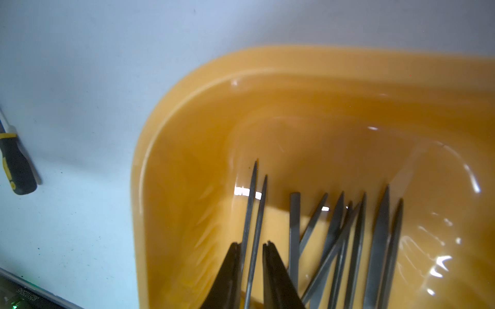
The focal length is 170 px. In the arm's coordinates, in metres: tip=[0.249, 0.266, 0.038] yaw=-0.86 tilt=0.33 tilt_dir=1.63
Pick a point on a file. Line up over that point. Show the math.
File: pixel (257, 233)
Where the gripper would land: (259, 220)
Error right in the picture ≈ -0.001 m
Error up in the picture ≈ -0.009 m
Picture right, in the arm's axes = (cos(yaw), sin(yaw)) = (cos(-0.86), sin(-0.86)) = (0.652, -0.758)
Picture up, in the arm's axes = (-sin(yaw), cos(yaw)) = (0.758, 0.652)
Move = error right × picture right + error up × picture up = -0.001 × (0.652, -0.758) + (-0.009) × (0.758, 0.652) = (-0.007, -0.005) m
Goal = tip + move = (0.249, 0.266) + (-0.007, -0.005) = (0.242, 0.261) m
Length of the move = √((-0.007)² + (-0.005)²) = 0.009 m
Lined up before moving (within 0.02 m)? 0.009 < 0.02, so yes
